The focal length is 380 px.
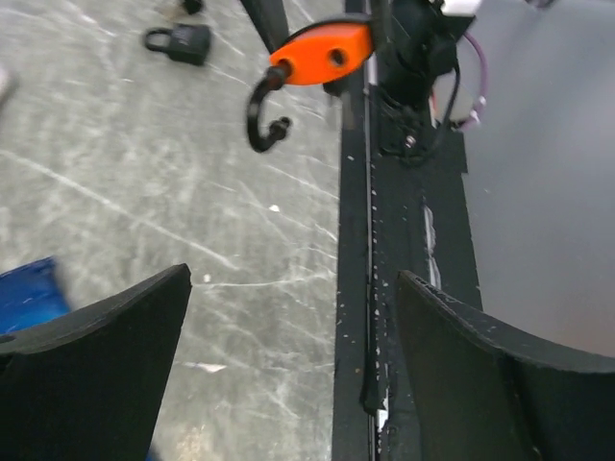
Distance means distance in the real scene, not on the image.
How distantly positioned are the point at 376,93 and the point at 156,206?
0.319 metres

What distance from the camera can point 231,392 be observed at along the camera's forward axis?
343 millimetres

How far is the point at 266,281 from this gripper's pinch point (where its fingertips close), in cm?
24.4

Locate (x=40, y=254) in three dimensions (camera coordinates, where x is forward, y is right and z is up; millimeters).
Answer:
(377, -269, -21)

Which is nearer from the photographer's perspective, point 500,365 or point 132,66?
point 500,365

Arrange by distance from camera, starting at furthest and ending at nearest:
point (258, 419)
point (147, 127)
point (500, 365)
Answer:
point (147, 127) > point (258, 419) > point (500, 365)

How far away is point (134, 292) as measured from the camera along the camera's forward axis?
11.1cm

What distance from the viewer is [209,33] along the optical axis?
502 mm

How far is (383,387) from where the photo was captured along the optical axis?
1.168 feet

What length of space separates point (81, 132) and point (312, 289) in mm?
330

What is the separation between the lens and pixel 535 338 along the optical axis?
3.26 inches

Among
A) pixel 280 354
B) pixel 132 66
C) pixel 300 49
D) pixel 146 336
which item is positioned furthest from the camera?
pixel 132 66

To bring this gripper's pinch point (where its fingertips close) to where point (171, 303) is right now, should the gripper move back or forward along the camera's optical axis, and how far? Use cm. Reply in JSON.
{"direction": "back", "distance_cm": 1.9}

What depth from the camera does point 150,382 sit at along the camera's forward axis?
0.375ft

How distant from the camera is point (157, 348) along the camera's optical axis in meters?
0.118

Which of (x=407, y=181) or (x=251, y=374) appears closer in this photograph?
(x=251, y=374)

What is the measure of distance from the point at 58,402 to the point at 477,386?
0.273 ft

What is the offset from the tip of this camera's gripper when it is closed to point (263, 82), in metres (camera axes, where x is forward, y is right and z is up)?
(0.017, -0.013, 0.085)

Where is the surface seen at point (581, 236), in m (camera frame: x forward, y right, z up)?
(0.447, 0.331, -0.005)

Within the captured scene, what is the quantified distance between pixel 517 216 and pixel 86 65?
0.576 m

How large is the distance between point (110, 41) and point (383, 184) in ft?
1.359

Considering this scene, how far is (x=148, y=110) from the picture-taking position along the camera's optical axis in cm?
46.3

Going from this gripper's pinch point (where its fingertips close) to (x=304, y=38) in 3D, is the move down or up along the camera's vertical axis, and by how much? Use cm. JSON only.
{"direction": "up", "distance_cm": 10.5}

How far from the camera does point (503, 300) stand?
0.402 metres

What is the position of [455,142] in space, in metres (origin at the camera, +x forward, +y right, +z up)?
(0.484, 0.194, 0.117)

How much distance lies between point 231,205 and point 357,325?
0.189 m

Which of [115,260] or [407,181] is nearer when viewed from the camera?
[115,260]
